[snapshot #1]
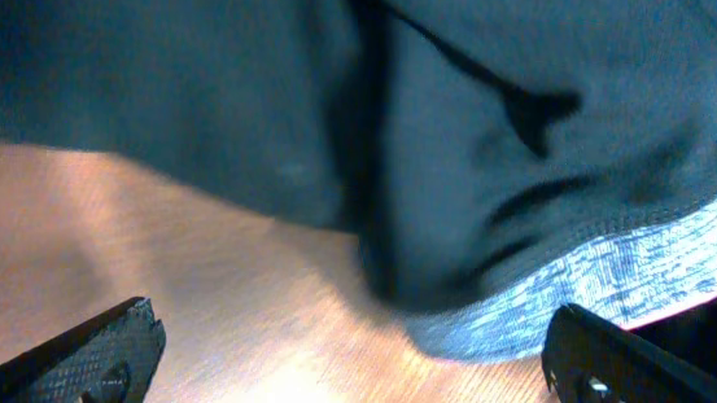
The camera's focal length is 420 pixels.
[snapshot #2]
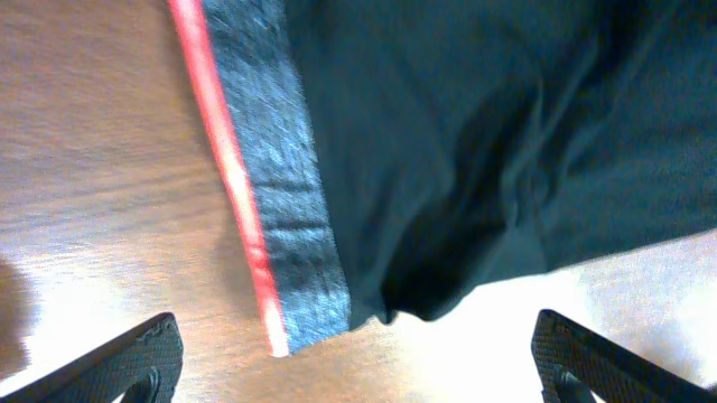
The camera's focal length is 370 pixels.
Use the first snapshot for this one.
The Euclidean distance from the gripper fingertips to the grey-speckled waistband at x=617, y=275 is 0.094 meters.
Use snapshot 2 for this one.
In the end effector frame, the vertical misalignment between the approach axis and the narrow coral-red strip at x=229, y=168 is 0.009 meters up.
